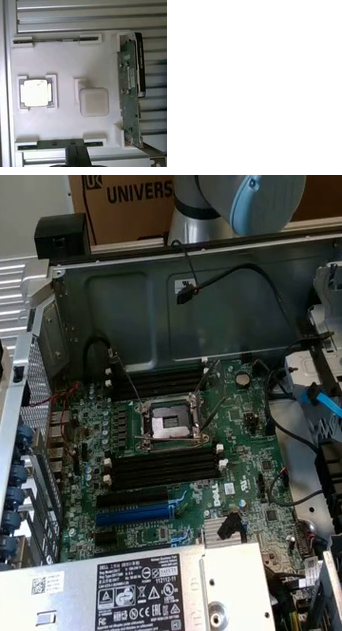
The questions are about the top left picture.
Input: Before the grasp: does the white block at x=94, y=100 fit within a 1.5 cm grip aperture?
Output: no
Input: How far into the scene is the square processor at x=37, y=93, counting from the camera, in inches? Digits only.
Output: 14.0
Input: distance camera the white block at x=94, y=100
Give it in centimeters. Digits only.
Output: 22.6
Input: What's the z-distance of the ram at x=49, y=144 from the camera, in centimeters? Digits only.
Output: 35.5
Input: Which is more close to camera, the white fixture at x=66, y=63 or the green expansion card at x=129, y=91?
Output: green expansion card
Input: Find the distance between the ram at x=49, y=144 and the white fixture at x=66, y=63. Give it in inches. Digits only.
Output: 5.2
